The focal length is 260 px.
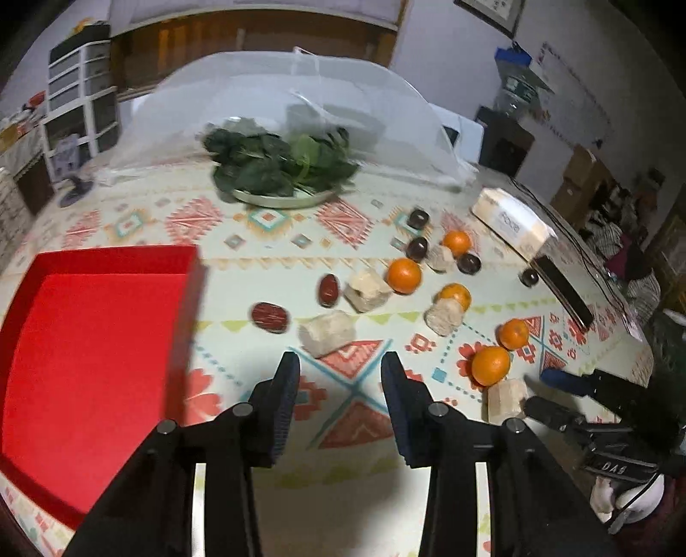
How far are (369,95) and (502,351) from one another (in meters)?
0.48

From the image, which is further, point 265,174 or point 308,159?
point 308,159

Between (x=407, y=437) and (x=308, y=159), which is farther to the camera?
(x=308, y=159)

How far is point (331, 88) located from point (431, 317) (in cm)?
45.5

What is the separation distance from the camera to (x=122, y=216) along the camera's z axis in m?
0.25

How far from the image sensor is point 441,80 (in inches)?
43.15

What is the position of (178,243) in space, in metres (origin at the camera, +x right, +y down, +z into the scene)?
(-0.174, -0.051, 0.240)

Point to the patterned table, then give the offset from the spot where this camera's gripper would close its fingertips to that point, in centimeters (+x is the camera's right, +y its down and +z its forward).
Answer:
(266, 223), offset (-8.5, -11.1, 15.5)

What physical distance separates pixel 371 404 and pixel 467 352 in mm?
110

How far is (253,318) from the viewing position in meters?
0.19

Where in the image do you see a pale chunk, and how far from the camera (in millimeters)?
(327, 332), 178 millimeters

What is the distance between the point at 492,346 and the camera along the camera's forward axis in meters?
0.20

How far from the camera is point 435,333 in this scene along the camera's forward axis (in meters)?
0.23

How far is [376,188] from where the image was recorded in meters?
0.40

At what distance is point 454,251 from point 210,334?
11.02 inches

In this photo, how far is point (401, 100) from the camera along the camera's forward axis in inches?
15.59

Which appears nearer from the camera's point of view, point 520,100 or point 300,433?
point 300,433

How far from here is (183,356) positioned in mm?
158

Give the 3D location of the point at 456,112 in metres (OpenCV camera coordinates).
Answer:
(0.732, -1.132, 1.276)

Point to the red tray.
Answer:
(86, 342)
